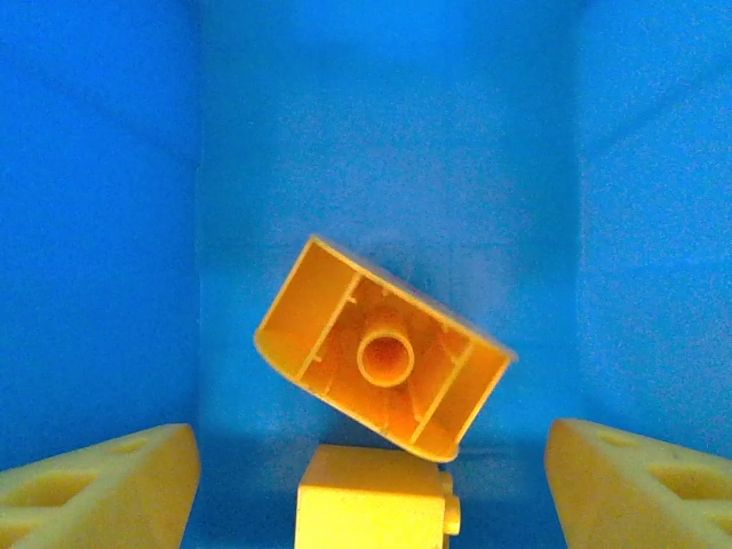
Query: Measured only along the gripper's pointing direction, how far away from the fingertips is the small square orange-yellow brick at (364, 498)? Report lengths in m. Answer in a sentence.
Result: Projected onto the approach axis, the distance from the fingertips to the small square orange-yellow brick at (364, 498) comes to 0.008 m.
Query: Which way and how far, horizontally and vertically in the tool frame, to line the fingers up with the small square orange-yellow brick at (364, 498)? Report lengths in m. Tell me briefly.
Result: Shift 0.002 m to the left and 0.027 m down.
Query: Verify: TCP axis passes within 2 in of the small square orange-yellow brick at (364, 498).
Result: yes
